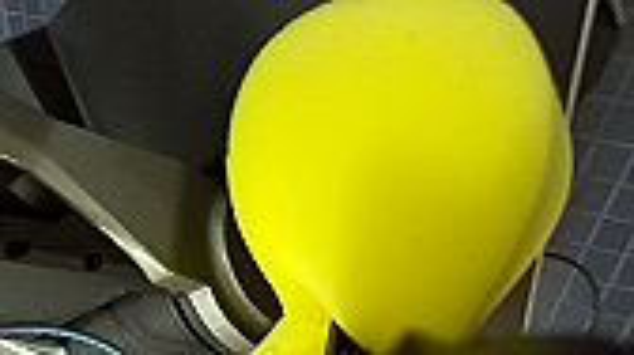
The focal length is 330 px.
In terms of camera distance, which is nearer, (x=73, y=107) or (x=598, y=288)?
(x=73, y=107)

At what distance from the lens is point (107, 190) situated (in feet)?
0.55

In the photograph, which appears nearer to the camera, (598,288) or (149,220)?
(149,220)

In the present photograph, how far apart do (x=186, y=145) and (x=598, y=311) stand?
0.65 meters

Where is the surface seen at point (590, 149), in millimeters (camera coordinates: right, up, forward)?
(385, 43, 446)

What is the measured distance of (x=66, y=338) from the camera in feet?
0.72

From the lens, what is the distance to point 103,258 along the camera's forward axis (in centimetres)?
16.1

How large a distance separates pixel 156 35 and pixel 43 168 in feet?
0.63

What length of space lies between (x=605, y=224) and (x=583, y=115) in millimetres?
167

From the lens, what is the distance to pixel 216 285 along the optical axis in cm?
18.6

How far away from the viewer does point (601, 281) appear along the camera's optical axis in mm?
499

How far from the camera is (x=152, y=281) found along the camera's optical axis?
0.564ft

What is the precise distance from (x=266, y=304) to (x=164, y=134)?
0.20m

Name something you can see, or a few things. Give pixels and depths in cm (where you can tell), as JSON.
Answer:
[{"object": "sponge", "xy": [398, 160]}, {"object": "blue-grey tiled floor", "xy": [594, 160], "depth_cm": 44.8}]

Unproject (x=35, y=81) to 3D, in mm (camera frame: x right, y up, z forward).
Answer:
(-283, 103, 341)

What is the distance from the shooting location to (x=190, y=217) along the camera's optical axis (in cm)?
19.1

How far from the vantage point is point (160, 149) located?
1.043 ft

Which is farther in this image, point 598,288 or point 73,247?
point 598,288
